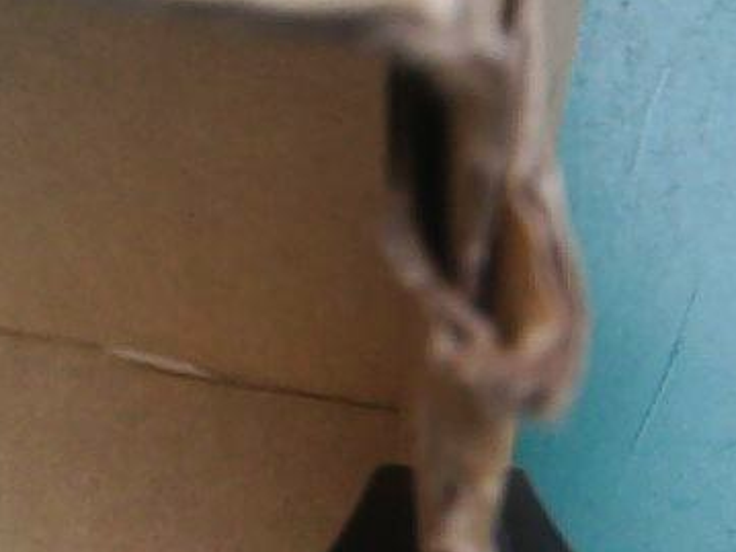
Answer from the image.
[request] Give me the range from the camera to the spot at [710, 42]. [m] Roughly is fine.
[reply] Around 0.23 m
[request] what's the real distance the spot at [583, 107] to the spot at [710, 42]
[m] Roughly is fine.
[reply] Around 0.03 m
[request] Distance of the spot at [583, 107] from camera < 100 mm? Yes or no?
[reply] No
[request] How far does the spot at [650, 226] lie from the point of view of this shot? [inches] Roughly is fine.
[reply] Around 9 in
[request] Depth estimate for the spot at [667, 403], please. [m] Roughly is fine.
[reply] Around 0.24 m
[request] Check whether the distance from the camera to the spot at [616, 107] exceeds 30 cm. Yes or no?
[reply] No
